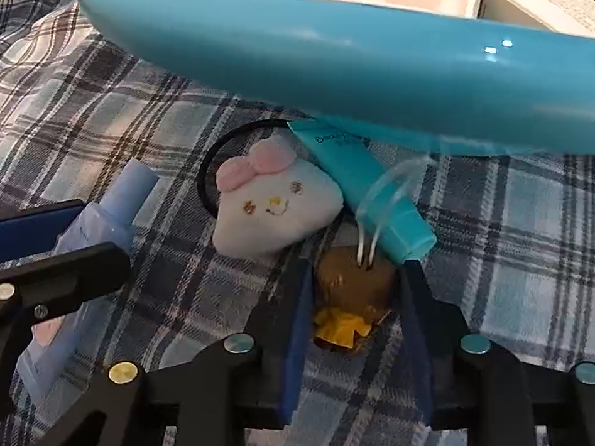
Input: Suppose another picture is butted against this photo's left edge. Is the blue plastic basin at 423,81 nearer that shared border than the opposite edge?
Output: No.
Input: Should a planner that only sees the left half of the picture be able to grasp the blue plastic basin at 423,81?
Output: No.
